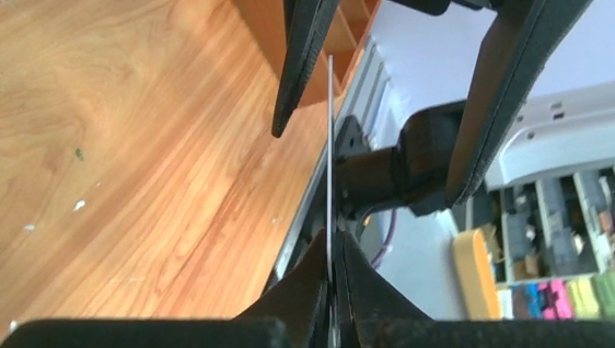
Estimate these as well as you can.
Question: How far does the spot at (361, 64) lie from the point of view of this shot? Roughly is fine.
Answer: 65 cm

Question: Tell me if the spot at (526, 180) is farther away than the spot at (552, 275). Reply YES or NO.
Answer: NO

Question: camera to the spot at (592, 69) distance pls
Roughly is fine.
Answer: 64 cm

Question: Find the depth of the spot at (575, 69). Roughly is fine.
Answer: 64 cm

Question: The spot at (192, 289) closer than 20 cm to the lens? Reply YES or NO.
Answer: NO

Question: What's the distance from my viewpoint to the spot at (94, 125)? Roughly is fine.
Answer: 25 cm

